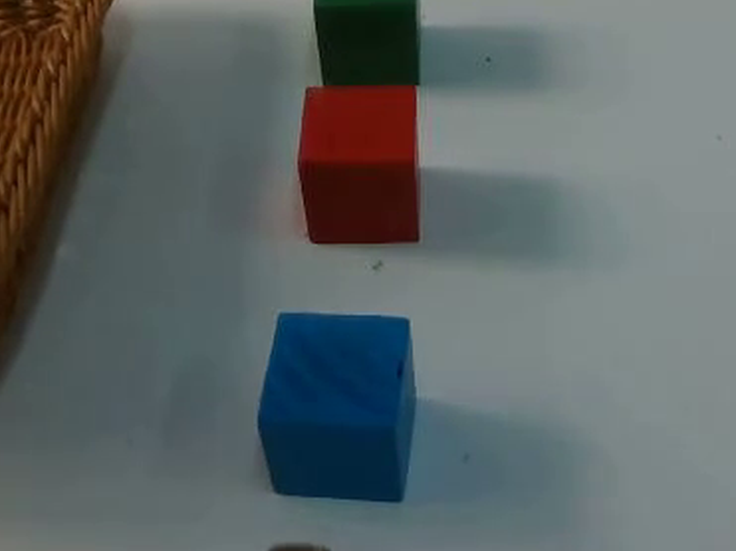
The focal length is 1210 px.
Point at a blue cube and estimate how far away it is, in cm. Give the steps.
Pixel: (336, 405)
Opposite edges: (333, 497), (340, 315)
Size in pixels = √((340 - 333)² + (497 - 315)²) = 182 px
Physical size ≈ 6.8 cm
Depth = focal length · physical size / size in pixels = 1210 · 6.8 / 182 = 45.2 cm
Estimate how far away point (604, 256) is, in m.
0.52
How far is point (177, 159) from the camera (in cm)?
58.4
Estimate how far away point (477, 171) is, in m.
0.56
